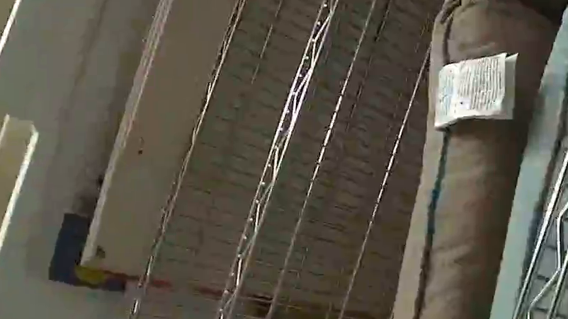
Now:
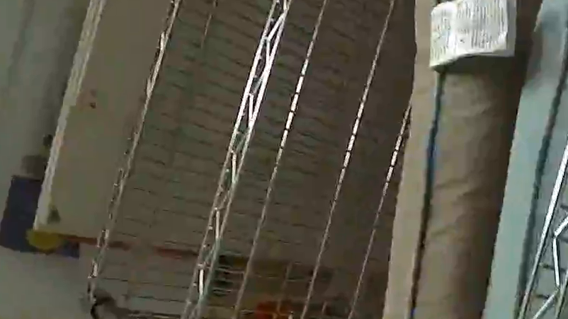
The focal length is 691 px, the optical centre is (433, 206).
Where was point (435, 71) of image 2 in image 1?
[440, 131]
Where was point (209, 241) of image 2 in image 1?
[231, 284]
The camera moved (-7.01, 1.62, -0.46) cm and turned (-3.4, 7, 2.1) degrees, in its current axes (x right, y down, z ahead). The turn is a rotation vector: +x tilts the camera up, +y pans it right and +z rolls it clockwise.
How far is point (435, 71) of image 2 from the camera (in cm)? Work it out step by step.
Match in image 1: (440, 131)
Lens distortion: small
With the camera's turn undone = (440, 131) rotated by (3.4, -7, -2.1) degrees = (351, 90)
Disparity in x = 351 − 435 = -84 px
Pixels from centre = 351 − 433 = -82 px
Depth = (focal length × move right − pixels from centre × move ahead) / disparity = (691 × (-7.01) − (-82) × (-0.46)) / (-84) = (-4843.91 − 37.72) / (-84) = -4881.63 / (-84) = 58.1 cm
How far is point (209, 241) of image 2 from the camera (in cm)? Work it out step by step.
Match in image 1: (231, 284)
Lens distortion: small
With the camera's turn undone = (231, 284) rotated by (3.4, -7, -2.1) degrees = (139, 254)
Disparity in x = 139 − 209 = -70 px
Pixels from centre = 139 − 433 = -294 px
Depth = (focal length × move right − pixels from centre × move ahead) / disparity = (691 × (-7.01) − (-294) × (-0.46)) / (-70) = (-4843.91 − 135.24) / (-70) = -4979.15 / (-70) = 71.1 cm
